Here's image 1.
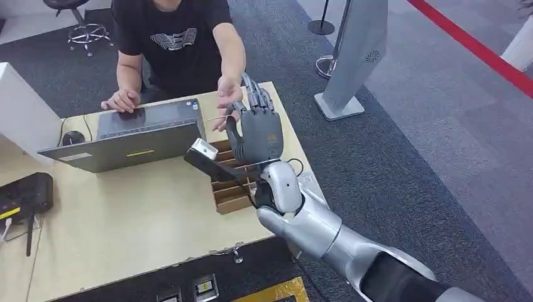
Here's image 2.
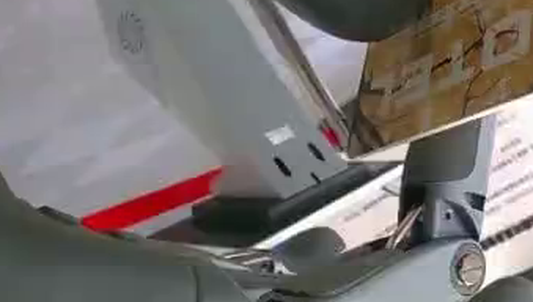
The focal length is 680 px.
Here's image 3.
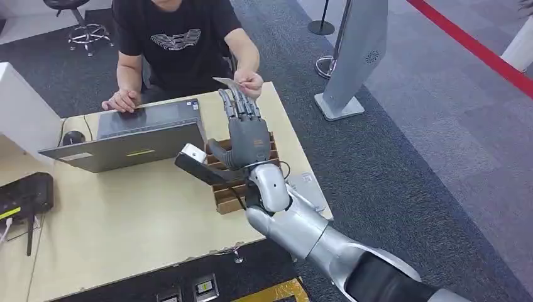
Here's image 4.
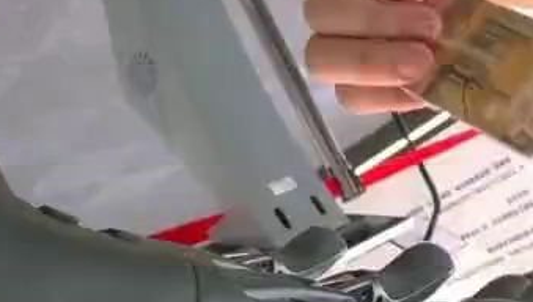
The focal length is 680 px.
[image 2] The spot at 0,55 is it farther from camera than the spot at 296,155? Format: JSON {"answer": true}
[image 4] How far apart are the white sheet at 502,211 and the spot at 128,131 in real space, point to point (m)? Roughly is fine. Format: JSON {"answer_m": 3.6}
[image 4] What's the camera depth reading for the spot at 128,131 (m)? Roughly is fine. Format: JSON {"answer_m": 3.6}
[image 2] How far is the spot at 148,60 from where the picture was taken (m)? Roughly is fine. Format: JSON {"answer_m": 1.5}
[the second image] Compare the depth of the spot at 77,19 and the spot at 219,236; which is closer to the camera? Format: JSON {"answer": "spot at 219,236"}
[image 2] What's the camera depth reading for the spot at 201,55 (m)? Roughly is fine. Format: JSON {"answer_m": 1.4}
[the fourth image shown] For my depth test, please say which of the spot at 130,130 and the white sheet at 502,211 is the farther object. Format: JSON {"answer": "white sheet at 502,211"}
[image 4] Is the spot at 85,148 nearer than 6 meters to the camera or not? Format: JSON {"answer": true}
